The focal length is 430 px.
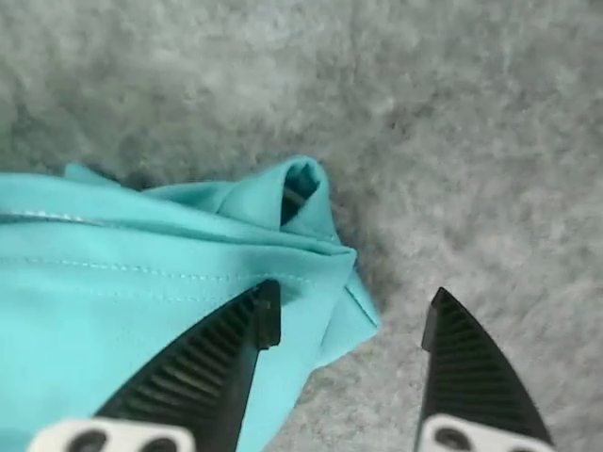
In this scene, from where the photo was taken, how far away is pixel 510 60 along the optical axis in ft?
0.398

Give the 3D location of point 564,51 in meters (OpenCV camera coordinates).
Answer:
(0.074, -0.048, 0.119)

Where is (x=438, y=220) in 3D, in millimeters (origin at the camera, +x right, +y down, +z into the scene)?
(48, 0, 145)

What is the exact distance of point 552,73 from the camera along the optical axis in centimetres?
12.2

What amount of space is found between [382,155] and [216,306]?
0.239 ft

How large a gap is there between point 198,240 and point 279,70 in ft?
0.186

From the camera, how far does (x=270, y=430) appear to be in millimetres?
158

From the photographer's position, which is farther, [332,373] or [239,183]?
[332,373]

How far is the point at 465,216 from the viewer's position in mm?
144

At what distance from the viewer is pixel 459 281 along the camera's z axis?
15.6 centimetres

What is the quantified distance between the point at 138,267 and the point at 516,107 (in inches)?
4.94

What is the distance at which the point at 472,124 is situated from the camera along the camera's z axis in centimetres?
13.0

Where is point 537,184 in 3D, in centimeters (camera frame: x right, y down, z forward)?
(7.7, -1.2, 13.7)

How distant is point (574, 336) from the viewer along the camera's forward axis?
0.534 feet

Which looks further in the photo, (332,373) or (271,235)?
(332,373)

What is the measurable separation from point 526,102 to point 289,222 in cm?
7.8

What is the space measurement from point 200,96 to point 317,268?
0.064m

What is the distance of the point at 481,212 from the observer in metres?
0.143

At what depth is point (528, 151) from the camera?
133 millimetres

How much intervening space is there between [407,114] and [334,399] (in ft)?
0.408

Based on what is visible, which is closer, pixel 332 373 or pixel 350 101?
pixel 350 101
